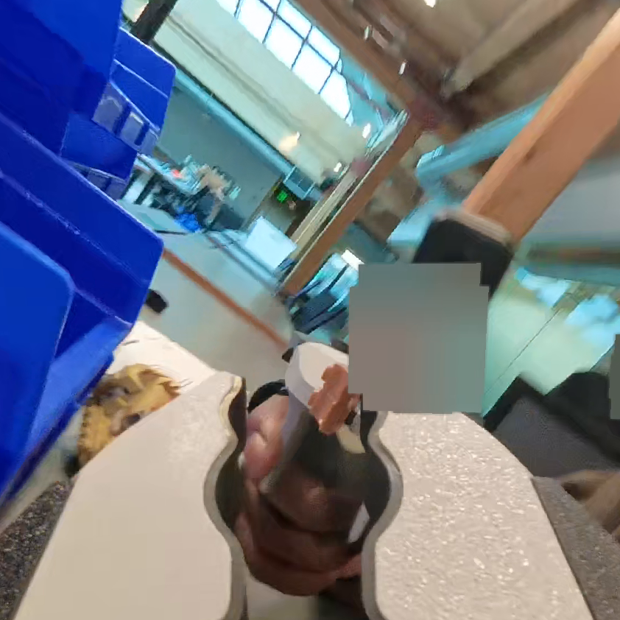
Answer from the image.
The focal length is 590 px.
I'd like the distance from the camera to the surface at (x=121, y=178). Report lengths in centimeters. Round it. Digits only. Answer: 54
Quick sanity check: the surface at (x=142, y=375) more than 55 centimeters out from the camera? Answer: No.
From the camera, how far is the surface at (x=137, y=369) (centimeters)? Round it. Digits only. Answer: 35
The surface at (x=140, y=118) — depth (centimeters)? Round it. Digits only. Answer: 46
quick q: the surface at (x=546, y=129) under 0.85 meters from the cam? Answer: No.
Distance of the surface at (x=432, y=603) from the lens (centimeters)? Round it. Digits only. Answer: 7
